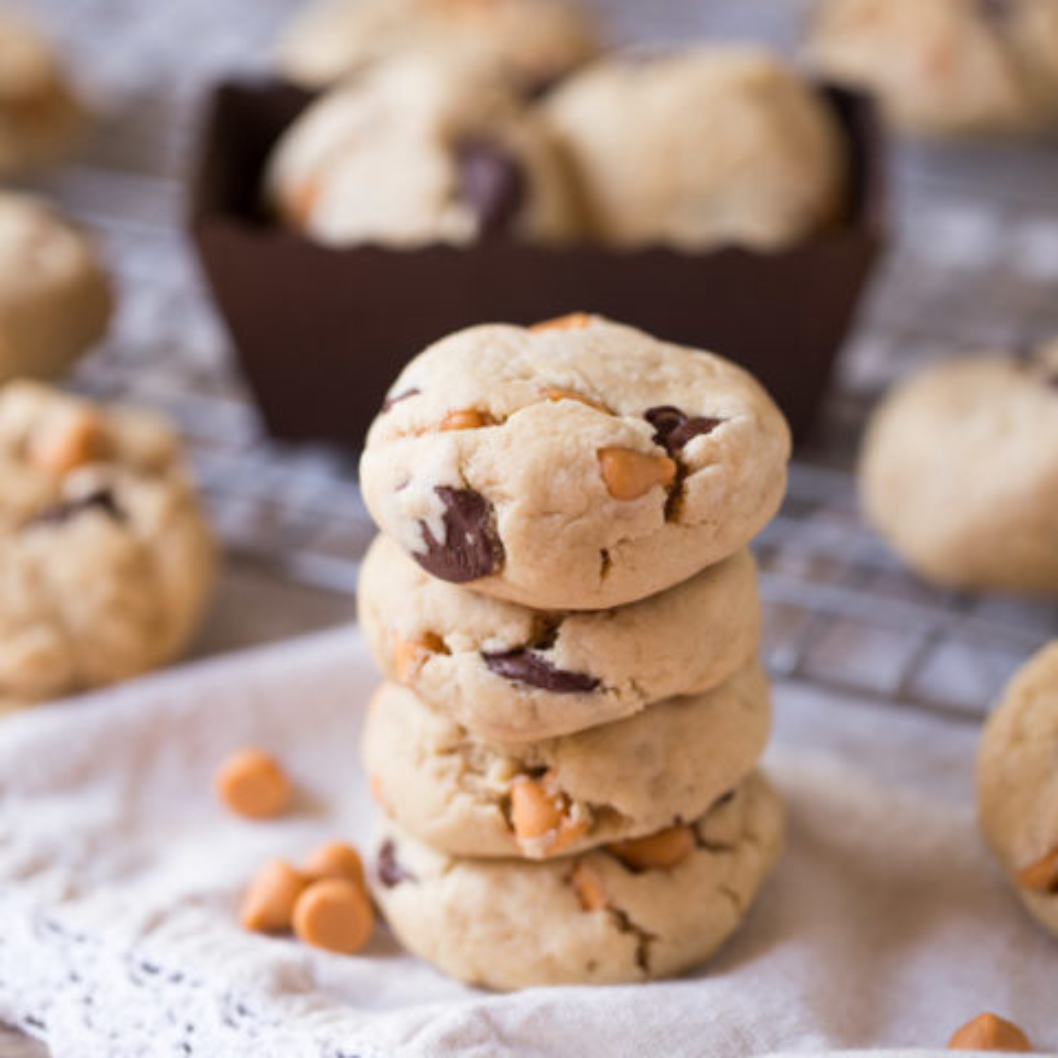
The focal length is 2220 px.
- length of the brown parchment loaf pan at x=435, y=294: 12.4 centimeters
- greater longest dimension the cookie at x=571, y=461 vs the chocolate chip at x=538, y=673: the cookie
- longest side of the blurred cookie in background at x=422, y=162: 5.7 centimeters
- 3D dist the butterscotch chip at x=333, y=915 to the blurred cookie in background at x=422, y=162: 16.0 centimeters
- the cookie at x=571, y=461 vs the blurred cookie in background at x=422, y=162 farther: the blurred cookie in background
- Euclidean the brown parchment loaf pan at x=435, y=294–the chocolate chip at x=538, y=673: 13.0 centimeters
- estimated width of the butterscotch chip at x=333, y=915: 1.1 centimeters
